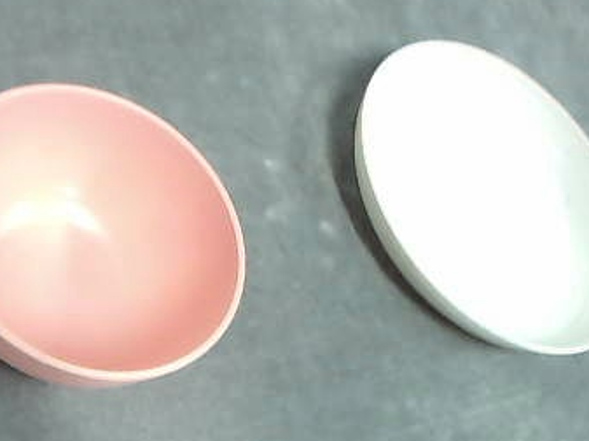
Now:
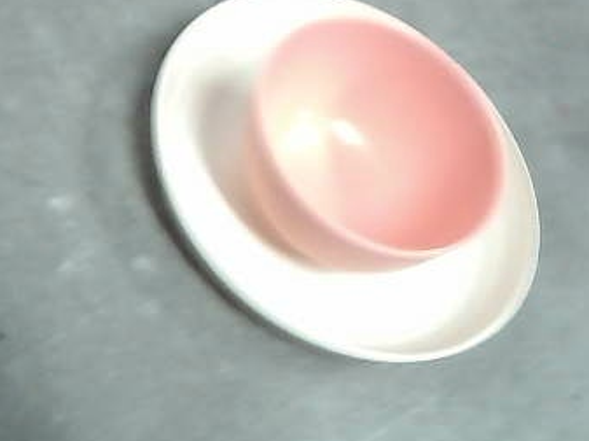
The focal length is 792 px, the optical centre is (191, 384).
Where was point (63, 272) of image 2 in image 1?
[268, 216]
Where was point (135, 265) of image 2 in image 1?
[320, 226]
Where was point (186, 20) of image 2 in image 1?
[381, 53]
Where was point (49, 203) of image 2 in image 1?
[264, 163]
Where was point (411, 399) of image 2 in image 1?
[515, 390]
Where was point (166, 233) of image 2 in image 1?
[346, 209]
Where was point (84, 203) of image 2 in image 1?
[289, 170]
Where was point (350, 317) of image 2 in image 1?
[476, 312]
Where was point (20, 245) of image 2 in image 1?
[240, 187]
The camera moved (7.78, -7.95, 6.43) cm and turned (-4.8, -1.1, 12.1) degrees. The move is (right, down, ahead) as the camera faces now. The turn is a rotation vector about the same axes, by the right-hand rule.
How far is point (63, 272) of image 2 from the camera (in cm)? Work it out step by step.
In image 1: (268, 216)
Lens distortion: small
Corrected for the turn = (268, 216) rotated by (4.8, 1.1, -12.1) degrees = (240, 131)
Disparity in x = 240 - 63 = 177 px
Pixels from centre = 240 - 191 = 49 px
Depth = (focal length * move right - pixels from centre * move ahead) / disparity = (792 * 7.78 - 49 * 6.43) / 177 = (6161.76 - 315.07) / 177 = 5846.69 / 177 = 33.0 cm
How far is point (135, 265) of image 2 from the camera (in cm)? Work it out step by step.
In image 1: (320, 226)
Lens distortion: small
Corrected for the turn = (320, 226) rotated by (4.8, 1.1, -12.1) degrees = (295, 130)
Disparity in x = 295 - 135 = 160 px
Pixels from centre = 295 - 191 = 104 px
Depth = (focal length * move right - pixels from centre * move ahead) / disparity = (792 * 7.78 - 104 * 6.43) / 160 = (6161.76 - 668.72) / 160 = 5493.04 / 160 = 34.3 cm
